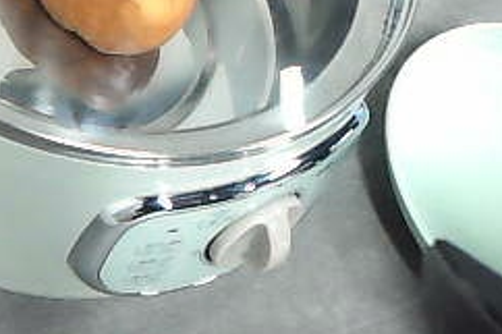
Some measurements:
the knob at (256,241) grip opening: 3.2 centimetres
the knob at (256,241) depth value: 33.8 centimetres
